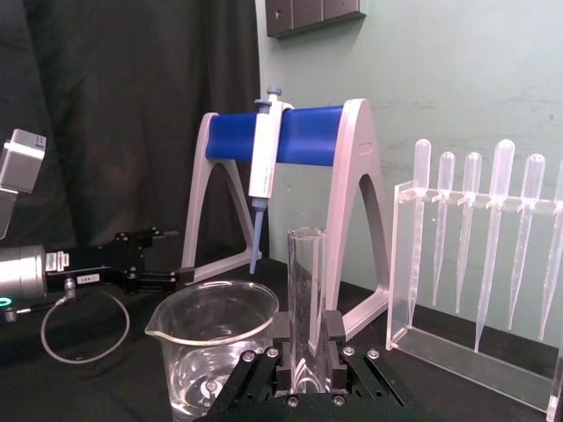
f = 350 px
Query: Given 7 cm, is the test tube at 305,290 nearer the camera than that? (Y/N)
Result: N.
